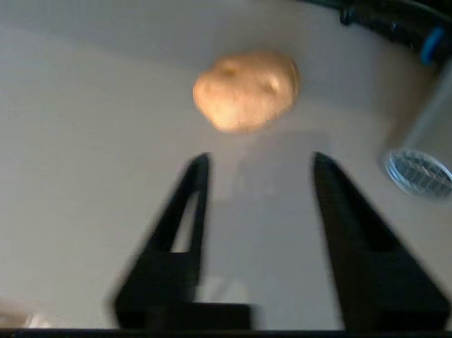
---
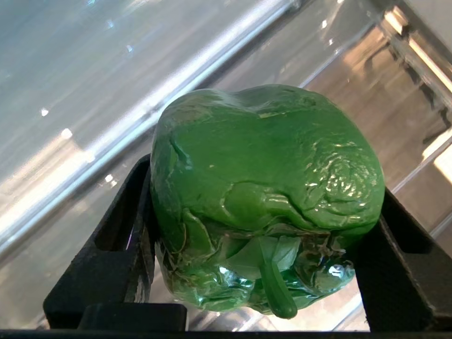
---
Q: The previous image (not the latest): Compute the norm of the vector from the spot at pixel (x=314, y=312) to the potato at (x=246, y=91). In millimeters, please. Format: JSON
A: {"estimate_mm": 168}
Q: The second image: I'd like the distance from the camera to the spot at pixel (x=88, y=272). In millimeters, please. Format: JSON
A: {"estimate_mm": 67}
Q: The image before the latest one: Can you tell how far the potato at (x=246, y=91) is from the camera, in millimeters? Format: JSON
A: {"estimate_mm": 242}
